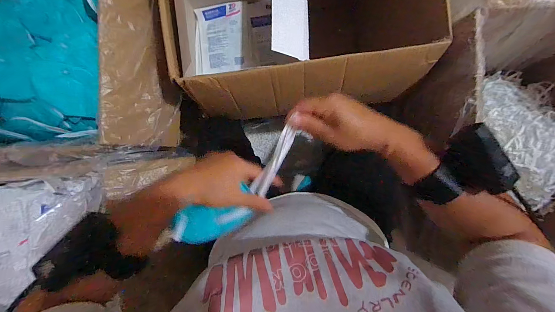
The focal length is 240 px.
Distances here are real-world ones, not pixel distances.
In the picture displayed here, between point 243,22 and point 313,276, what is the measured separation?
1.876 feet

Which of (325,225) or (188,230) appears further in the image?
(325,225)

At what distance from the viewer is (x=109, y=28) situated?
1.641 feet

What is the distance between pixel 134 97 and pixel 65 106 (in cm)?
13.3

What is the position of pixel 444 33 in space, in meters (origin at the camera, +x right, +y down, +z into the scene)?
(0.328, -0.241, 0.478)

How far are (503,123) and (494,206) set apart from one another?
1.805 ft

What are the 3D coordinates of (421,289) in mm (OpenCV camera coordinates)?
(127, 117, 214)

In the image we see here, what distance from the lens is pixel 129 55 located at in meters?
0.529

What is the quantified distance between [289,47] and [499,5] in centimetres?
39.9

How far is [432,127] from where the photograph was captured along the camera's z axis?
1.768ft

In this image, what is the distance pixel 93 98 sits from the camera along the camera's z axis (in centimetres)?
52.4

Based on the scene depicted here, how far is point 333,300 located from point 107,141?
0.504 meters

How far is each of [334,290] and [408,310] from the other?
0.213ft

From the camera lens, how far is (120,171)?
0.501m

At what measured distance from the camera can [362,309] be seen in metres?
0.222

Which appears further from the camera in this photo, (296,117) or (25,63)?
(25,63)

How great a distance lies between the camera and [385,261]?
0.839 feet

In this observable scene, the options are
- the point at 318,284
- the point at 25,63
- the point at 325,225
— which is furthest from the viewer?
the point at 25,63

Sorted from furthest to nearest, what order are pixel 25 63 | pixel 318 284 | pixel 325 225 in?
pixel 25 63
pixel 325 225
pixel 318 284

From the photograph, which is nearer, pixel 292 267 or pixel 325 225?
pixel 292 267

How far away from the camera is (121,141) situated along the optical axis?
0.520 metres

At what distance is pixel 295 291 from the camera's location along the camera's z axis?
250 mm

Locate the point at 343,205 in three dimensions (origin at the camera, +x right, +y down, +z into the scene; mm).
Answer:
(124, 94, 460)
